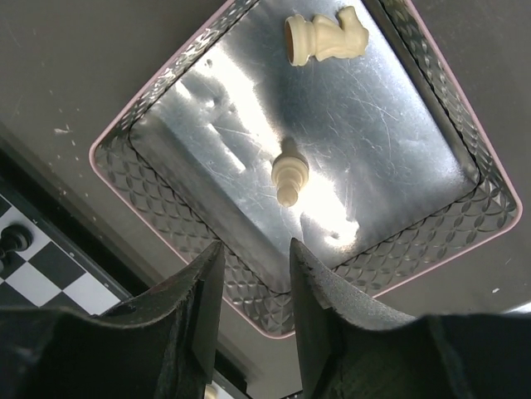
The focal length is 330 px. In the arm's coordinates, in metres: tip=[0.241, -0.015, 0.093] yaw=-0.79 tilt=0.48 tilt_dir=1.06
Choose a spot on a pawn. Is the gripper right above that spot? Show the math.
Pawn: pixel (290, 175)
Spot straight below the gripper: (275, 185)
Error right in the picture: about 0.011 m
Error up in the picture: about 0.013 m
Picture right, in the arm's axes = (cos(yaw), sin(yaw)) = (cos(-0.79), sin(-0.79)) = (0.704, -0.710)
Picture up, in the arm's axes = (-sin(yaw), cos(yaw)) = (0.710, 0.704)
Move = error right * picture right + error up * picture up = 0.011 * (0.704, -0.710) + 0.013 * (0.710, 0.704) = (0.017, 0.001) m
Goal = tip + move = (0.241, -0.015) + (0.017, 0.001) = (0.258, -0.014) m
Distance to move = sqrt(0.017^2 + 0.001^2) = 0.017 m
Lined up (within 0.02 m)? 0.017 < 0.02, so yes
